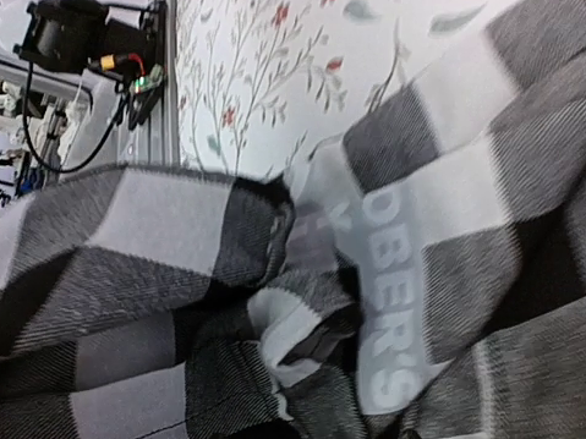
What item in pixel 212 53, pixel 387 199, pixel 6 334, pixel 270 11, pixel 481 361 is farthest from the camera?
pixel 212 53

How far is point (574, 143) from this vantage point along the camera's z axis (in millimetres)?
93

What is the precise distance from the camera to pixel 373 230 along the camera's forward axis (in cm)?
14.6

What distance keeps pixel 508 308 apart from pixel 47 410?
0.14 m

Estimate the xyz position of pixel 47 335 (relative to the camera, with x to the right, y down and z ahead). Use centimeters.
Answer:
(-6.6, 3.0, 9.5)

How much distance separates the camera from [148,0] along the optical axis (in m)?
0.58

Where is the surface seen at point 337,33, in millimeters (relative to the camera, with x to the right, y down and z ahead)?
(23, -99, 206)

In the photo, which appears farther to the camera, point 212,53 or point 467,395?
point 212,53

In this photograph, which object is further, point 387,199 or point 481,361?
point 387,199

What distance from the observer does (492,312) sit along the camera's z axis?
109mm

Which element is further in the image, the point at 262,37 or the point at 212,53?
the point at 212,53

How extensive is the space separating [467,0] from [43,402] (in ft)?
0.70

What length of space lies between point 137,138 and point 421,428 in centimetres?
38.9

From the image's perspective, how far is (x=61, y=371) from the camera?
4.25 inches

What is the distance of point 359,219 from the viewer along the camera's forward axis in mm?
152

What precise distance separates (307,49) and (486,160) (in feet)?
0.47

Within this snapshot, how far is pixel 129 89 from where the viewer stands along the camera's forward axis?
420 mm

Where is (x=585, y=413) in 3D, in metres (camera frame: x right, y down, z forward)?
(0.074, 0.049, 0.080)

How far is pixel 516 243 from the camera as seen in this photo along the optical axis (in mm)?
103

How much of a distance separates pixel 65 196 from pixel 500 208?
13.5cm

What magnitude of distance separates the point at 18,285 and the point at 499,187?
14.1 cm

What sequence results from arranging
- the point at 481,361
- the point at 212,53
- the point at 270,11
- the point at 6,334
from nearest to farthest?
the point at 6,334 < the point at 481,361 < the point at 270,11 < the point at 212,53

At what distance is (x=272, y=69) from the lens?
24.5cm
